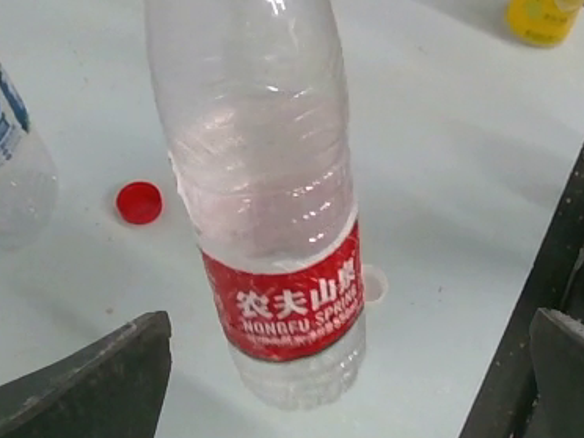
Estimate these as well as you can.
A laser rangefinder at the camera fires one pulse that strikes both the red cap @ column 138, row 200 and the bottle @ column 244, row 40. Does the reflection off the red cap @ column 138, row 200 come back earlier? No
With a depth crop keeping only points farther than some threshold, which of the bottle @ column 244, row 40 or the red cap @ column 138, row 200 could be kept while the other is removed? The red cap
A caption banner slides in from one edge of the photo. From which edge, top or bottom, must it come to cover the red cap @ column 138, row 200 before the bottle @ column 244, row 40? Bottom
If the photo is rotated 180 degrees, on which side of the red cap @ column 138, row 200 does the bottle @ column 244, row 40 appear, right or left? Left
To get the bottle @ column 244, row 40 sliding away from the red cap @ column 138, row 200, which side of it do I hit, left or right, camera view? Left
